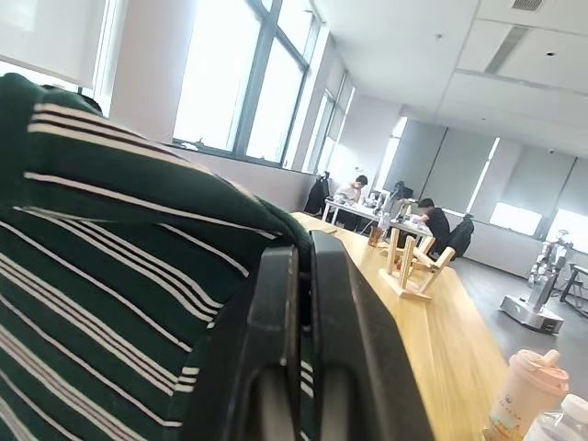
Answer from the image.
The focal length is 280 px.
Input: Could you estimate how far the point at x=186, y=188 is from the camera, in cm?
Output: Its depth is about 8.9 cm.
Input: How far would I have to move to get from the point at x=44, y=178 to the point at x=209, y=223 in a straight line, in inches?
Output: Looks like 2.4 in.
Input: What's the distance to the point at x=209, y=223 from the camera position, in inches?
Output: Roughly 3.6 in from the viewpoint.
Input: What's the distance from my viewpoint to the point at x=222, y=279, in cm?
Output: It's about 9.9 cm away.
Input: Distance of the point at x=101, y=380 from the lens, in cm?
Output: 12.7 cm from the camera.
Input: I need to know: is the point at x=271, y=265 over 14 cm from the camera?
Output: No
